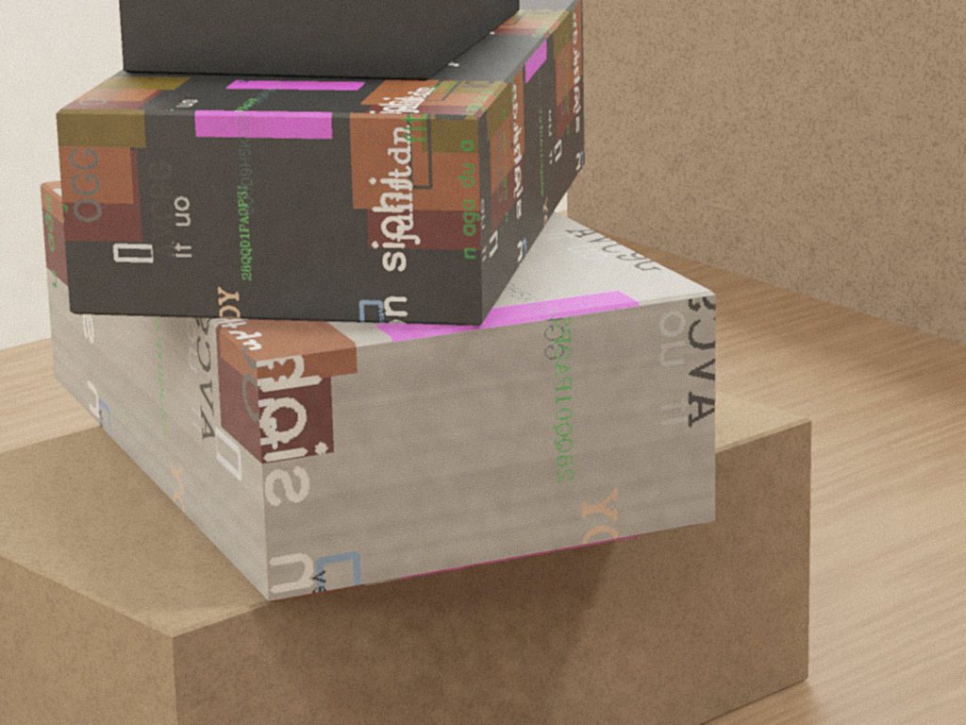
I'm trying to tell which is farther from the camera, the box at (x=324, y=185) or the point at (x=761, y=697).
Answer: point at (x=761, y=697)
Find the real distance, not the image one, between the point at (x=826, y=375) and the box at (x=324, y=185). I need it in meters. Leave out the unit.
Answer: 0.394
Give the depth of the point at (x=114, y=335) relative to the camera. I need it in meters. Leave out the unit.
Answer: 0.631
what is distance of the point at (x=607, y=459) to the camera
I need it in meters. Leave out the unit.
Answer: 0.569
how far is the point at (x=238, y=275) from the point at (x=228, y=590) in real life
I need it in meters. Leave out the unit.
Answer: 0.064
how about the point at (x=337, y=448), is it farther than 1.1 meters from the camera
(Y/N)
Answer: N
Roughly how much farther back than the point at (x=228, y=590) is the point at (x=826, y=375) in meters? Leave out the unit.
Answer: 0.354
